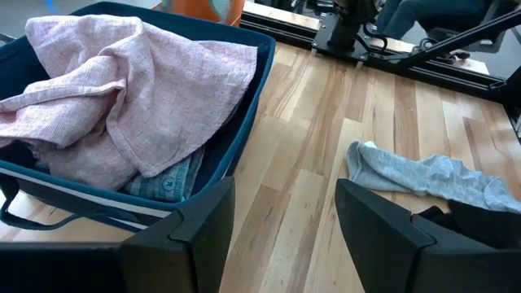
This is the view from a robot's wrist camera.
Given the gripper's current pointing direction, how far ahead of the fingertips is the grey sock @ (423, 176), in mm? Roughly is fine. Roughly 261 mm.
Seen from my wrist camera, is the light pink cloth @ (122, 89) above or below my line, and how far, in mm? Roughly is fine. 22 mm up.
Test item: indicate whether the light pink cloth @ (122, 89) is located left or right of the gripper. Left.
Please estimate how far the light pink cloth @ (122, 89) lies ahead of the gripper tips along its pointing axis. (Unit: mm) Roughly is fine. Roughly 161 mm.
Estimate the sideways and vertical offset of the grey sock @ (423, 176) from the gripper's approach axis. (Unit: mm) 232 mm to the right; 118 mm down.
